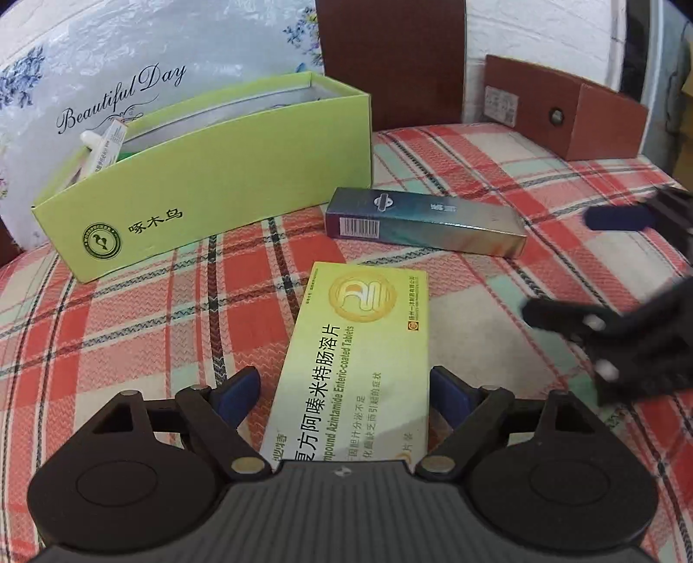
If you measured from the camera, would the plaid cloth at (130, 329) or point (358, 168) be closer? The plaid cloth at (130, 329).
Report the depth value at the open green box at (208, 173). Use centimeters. 20.5 centimeters.
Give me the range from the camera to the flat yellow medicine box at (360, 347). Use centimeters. 14.3 centimeters.
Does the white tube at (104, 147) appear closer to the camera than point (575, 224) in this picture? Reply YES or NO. YES.
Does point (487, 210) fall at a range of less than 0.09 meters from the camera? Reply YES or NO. NO.
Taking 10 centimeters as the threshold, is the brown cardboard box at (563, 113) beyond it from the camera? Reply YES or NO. YES.
